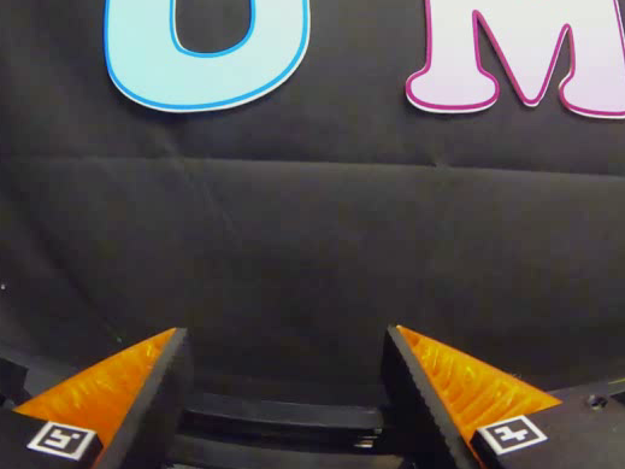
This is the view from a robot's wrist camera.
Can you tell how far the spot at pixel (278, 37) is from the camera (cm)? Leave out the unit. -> 42.6
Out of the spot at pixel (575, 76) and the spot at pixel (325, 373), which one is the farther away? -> spot at pixel (325, 373)
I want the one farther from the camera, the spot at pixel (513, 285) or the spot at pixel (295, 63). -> spot at pixel (513, 285)
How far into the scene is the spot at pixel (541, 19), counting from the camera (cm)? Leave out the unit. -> 37.3
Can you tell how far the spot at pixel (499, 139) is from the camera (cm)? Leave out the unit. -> 44.1
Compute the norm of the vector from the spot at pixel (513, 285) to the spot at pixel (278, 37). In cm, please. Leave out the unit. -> 49.2
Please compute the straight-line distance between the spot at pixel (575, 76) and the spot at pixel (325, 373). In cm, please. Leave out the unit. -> 61.2
